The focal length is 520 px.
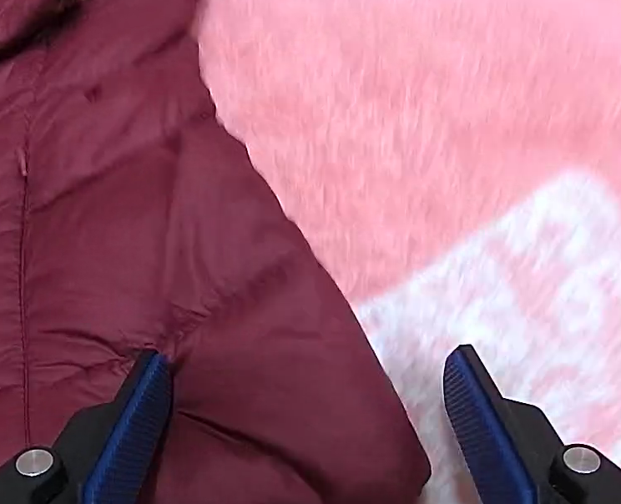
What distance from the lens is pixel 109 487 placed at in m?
0.073

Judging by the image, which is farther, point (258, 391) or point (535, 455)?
point (258, 391)

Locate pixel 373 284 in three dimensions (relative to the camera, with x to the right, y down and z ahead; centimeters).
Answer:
(1.8, 1.0, 14.9)

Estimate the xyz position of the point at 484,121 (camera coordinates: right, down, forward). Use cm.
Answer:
(6.5, -4.8, 18.0)

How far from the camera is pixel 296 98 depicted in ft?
0.646

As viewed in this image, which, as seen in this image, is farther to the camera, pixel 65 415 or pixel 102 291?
pixel 102 291

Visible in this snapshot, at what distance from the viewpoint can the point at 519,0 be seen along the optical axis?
0.748 feet

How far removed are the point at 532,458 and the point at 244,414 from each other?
61mm

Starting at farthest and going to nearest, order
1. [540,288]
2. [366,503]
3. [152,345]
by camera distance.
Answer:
[540,288], [152,345], [366,503]

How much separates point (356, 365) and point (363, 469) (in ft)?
0.079

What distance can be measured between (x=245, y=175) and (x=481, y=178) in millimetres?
78

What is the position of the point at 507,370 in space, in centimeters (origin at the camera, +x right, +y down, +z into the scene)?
(5.3, 3.2, 13.0)

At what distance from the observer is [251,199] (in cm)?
14.4

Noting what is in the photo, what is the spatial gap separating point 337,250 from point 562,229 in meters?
0.073

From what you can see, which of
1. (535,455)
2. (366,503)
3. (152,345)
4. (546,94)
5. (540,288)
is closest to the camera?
(535,455)

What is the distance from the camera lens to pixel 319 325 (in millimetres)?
121

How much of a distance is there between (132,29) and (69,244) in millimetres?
120

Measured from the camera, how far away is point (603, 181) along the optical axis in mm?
161

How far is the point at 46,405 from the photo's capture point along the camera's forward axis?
112 mm

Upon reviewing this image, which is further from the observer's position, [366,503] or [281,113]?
[281,113]

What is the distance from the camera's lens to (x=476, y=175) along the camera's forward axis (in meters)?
0.167

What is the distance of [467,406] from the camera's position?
9.8 centimetres

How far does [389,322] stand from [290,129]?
0.084m
